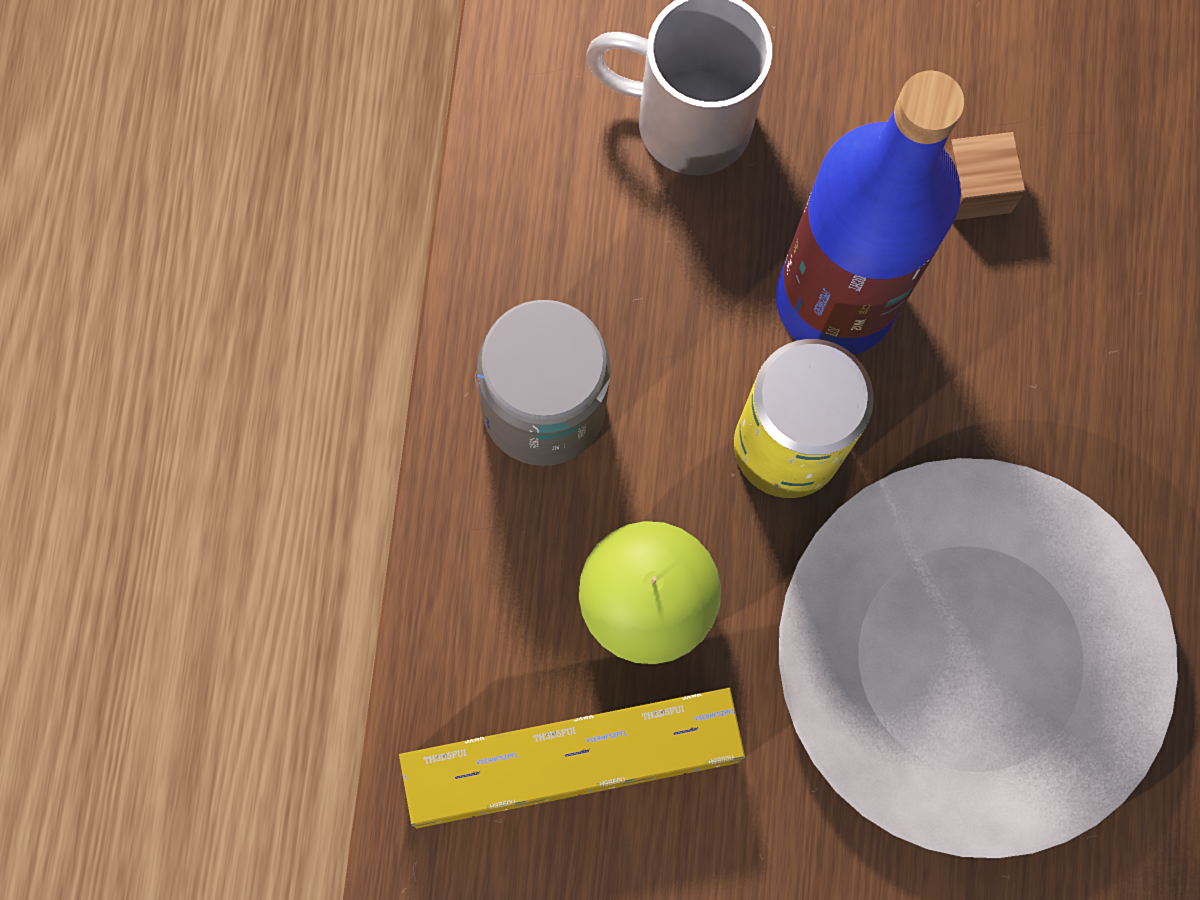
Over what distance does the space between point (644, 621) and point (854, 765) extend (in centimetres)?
15.5

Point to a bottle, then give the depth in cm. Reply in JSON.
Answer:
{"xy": [874, 220], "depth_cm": 99.5}

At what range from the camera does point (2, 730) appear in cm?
193.2

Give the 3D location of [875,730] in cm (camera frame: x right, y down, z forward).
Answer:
(16.1, 16.4, 113.5)

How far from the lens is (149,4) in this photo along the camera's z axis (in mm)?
2118

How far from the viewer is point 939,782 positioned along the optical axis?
1.128 meters

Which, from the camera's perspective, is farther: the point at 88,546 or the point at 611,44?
the point at 88,546

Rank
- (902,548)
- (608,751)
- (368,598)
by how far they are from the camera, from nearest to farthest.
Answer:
(608,751) → (902,548) → (368,598)

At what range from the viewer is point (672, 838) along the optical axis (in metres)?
1.123

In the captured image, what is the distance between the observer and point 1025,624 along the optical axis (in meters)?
1.155

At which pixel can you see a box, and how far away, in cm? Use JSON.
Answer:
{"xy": [571, 758], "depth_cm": 108.7}

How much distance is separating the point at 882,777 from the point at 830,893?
0.240ft

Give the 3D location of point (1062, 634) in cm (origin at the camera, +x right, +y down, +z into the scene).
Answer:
(27.5, 11.0, 115.4)

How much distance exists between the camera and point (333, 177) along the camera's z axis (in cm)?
207.8

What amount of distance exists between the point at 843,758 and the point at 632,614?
0.155 m

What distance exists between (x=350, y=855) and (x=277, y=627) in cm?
86.9

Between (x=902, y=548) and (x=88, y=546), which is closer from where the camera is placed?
(x=902, y=548)

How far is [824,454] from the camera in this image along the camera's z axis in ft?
3.473

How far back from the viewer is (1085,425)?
1.189 m
